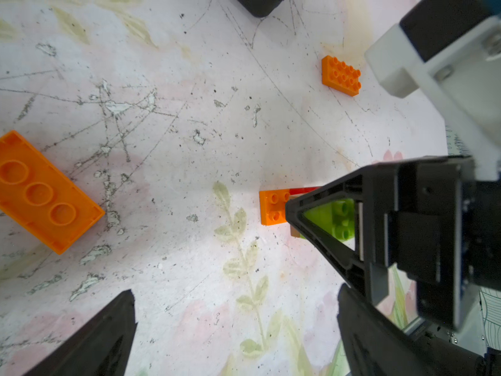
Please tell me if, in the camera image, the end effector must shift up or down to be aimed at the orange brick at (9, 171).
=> up
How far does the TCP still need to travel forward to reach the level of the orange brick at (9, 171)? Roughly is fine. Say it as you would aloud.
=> four centimetres
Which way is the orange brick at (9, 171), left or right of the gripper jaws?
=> left
